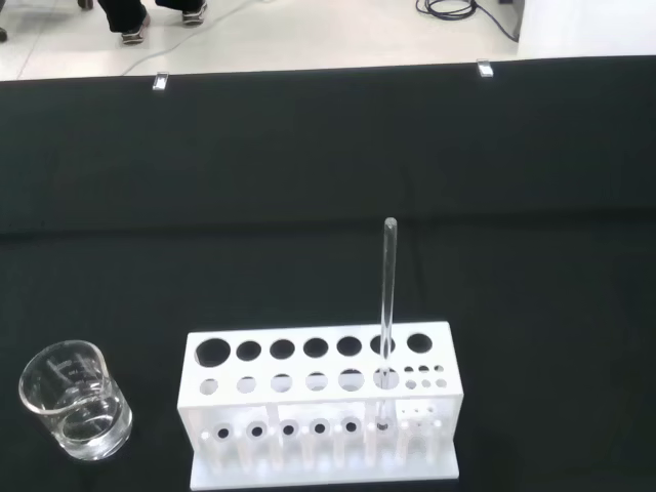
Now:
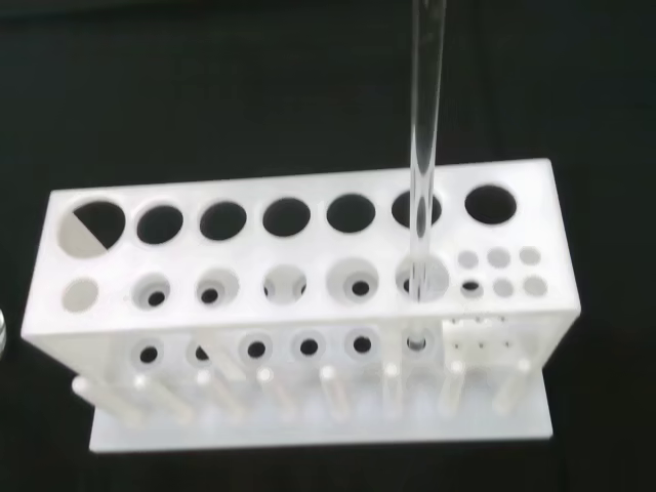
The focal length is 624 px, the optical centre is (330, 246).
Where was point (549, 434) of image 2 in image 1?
[457, 475]
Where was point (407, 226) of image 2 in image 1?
[378, 352]
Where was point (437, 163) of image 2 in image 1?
[393, 322]
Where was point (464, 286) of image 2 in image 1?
[407, 383]
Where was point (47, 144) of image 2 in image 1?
[153, 306]
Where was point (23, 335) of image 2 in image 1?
[178, 408]
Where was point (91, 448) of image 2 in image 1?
[191, 486]
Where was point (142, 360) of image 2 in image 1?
[220, 436]
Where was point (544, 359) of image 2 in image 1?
[452, 431]
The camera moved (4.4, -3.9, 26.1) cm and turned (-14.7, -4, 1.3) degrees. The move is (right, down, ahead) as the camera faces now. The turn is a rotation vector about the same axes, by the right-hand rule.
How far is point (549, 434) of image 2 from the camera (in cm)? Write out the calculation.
In image 1: (457, 475)
Lens distortion: small
Corrected for the turn = (457, 475) rotated by (14.7, 4, -1.3) degrees = (498, 305)
Shift in y = 305 - 434 = -129 px
Pixels from centre = 305 - 246 = 59 px
Depth = (focal length × move down - pixels from centre × move ahead) / shift = (624 × (-3.9) - 59 × 26.1) / (-129) = (-2433.6 - 1539.9) / (-129) = -3973.5 / (-129) = 30.8 cm
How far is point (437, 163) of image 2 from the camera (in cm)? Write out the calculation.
In image 1: (393, 322)
Lens distortion: small
Corrected for the turn = (393, 322) rotated by (14.7, 4, -1.3) degrees = (438, 159)
Shift in y = 159 - 163 = -4 px, too small to triangulate
Depth by eye ≈ 38.5 cm
